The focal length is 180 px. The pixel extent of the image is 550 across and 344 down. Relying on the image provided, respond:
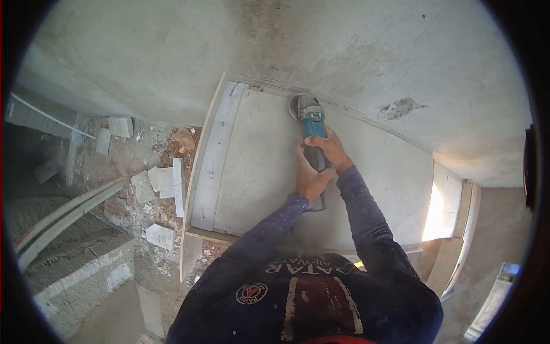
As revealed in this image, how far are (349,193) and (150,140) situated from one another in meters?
1.608

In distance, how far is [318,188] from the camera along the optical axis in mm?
409

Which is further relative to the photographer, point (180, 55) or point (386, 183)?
point (386, 183)

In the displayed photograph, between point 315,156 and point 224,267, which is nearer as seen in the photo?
point 224,267

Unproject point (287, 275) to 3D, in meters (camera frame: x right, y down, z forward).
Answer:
(0.032, 0.186, 0.267)

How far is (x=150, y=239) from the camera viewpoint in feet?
4.034

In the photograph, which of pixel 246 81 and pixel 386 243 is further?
pixel 246 81

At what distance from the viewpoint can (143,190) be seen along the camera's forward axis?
1.220 m

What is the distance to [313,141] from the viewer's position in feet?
1.346

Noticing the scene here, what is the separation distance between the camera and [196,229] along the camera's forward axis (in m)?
0.476

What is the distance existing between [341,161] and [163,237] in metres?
1.510

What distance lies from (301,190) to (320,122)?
6.98 inches

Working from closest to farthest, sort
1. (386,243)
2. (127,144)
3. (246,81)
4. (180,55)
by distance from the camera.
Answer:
(386,243) < (180,55) < (246,81) < (127,144)

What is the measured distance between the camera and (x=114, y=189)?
3.529 ft

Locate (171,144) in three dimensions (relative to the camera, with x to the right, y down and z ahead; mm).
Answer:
(-842, -207, 1342)

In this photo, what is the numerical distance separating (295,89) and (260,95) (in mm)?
113

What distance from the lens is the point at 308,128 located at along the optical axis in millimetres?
430

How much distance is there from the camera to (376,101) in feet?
1.455

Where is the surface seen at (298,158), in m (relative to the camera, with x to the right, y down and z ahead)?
(0.077, -0.026, 0.451)

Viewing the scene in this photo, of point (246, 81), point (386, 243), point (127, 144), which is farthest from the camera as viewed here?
point (127, 144)

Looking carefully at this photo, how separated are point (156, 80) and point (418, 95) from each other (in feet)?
2.981

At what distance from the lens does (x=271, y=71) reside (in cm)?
43.7

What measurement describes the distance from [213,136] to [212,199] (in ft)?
0.616
